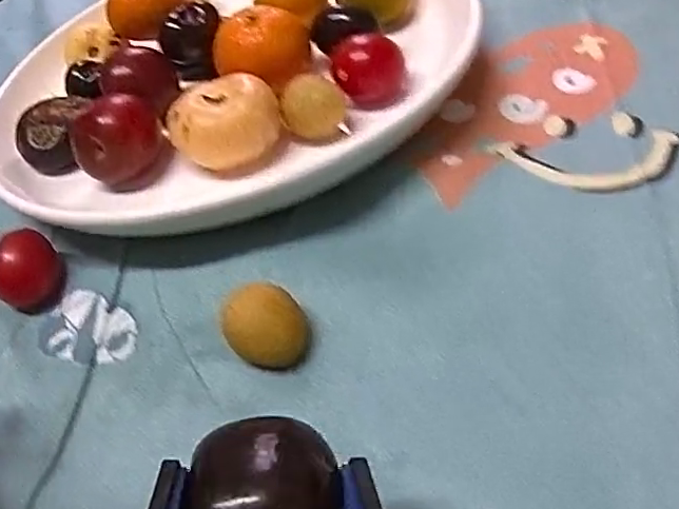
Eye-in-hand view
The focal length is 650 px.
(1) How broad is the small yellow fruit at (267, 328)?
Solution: 30 millimeters
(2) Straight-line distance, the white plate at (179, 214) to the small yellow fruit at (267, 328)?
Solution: 53 millimeters
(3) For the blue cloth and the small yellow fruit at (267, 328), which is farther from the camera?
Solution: The small yellow fruit
